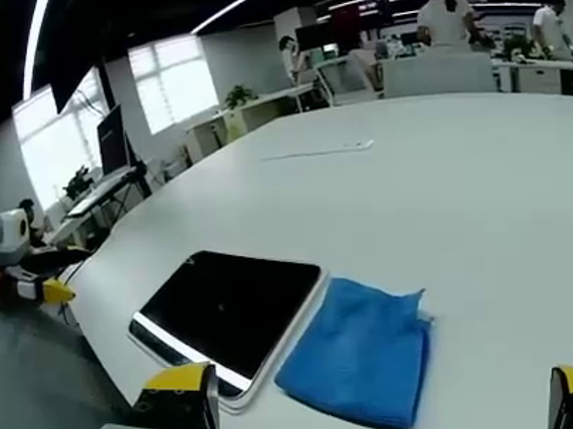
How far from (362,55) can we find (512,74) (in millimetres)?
1400

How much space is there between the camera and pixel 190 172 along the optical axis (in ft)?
3.344

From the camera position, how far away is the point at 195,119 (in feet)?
16.247

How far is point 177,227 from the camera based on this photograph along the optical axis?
56.7 cm

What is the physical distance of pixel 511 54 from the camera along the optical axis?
6.428 feet

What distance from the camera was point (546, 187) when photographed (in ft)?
0.891

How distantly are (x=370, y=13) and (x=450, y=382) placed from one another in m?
3.176

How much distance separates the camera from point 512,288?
18.1cm

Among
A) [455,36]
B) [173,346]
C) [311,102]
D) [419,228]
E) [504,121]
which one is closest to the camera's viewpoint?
[173,346]

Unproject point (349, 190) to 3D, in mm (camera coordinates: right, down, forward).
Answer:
(93, -36, 437)

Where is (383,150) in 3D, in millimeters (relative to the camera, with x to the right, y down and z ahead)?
(184, -127, 550)

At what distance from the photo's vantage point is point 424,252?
0.260 m

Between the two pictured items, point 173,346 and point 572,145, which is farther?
point 572,145

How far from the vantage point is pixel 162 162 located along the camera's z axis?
4.673m

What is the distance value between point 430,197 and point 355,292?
193 millimetres

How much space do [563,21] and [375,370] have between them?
3.924 metres

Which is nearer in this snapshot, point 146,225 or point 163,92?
point 146,225

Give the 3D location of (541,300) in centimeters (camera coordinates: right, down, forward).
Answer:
(18.9, 6.5, 15.8)

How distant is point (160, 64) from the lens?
14.505ft

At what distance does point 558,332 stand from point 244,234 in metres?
0.388

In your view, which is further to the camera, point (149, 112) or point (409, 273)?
point (149, 112)

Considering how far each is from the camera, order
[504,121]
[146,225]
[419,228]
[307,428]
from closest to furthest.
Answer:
1. [307,428]
2. [419,228]
3. [504,121]
4. [146,225]

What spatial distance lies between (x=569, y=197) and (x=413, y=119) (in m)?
0.520
